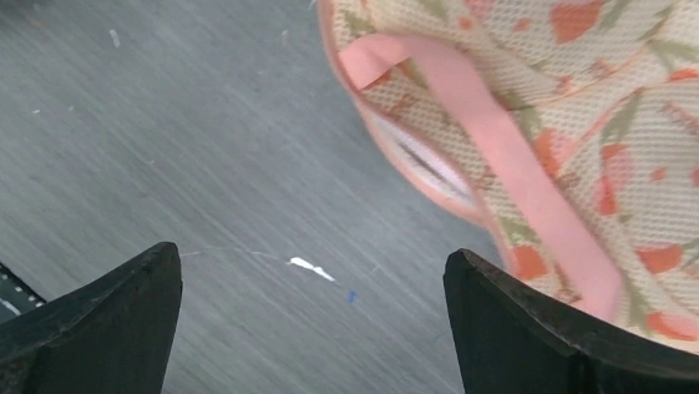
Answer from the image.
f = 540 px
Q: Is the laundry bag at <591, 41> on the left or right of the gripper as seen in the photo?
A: right
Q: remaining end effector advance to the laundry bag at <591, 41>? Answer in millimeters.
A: about 114 mm
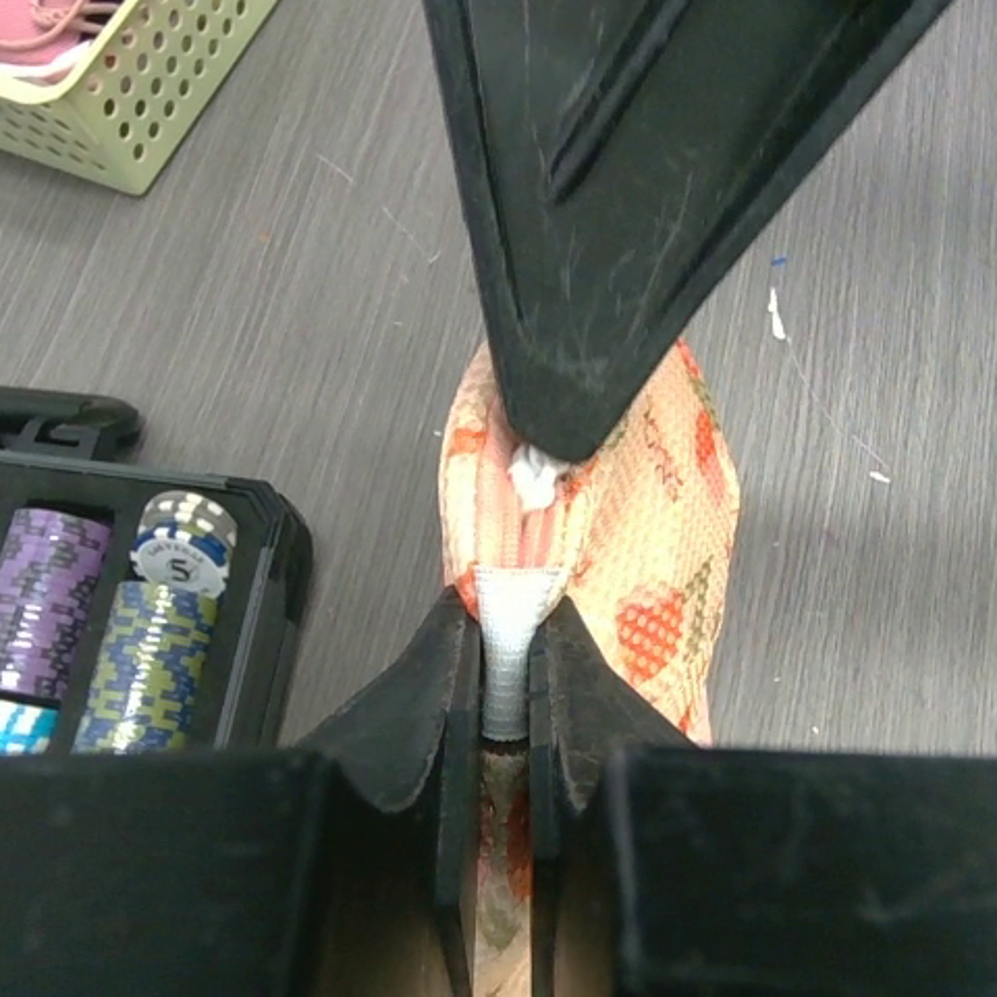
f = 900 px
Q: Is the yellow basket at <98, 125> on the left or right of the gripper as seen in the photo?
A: left
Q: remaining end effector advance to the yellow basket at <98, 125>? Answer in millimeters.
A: about 332 mm
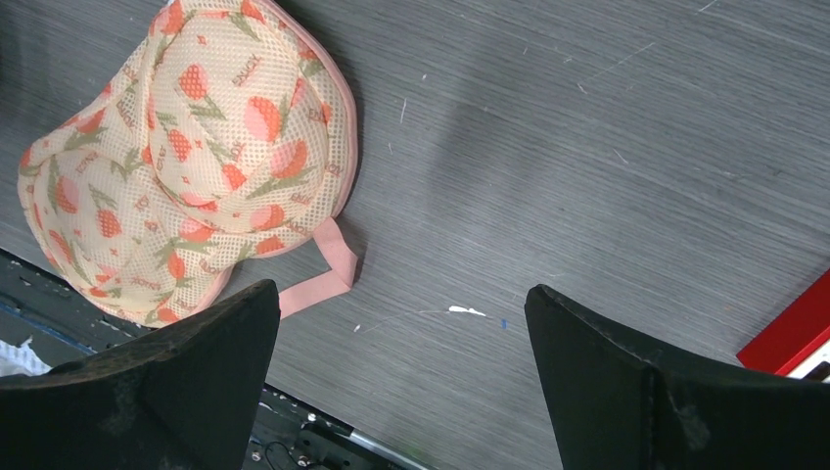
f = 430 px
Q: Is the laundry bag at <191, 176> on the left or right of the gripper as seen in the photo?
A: left
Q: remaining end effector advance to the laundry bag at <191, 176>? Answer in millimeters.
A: about 131 mm
